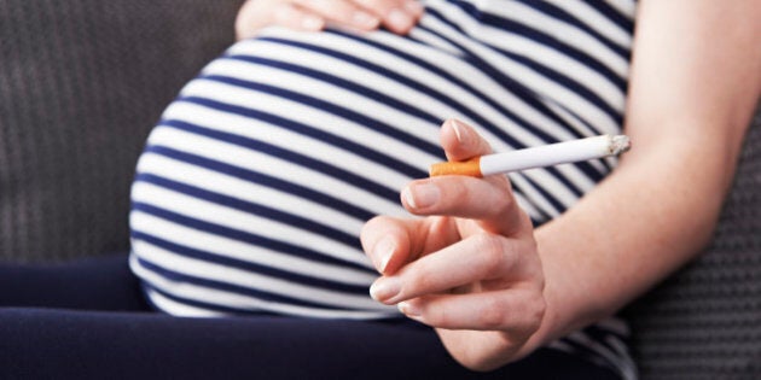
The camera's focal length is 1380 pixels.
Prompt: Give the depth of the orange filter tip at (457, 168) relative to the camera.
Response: 54.6 centimetres.

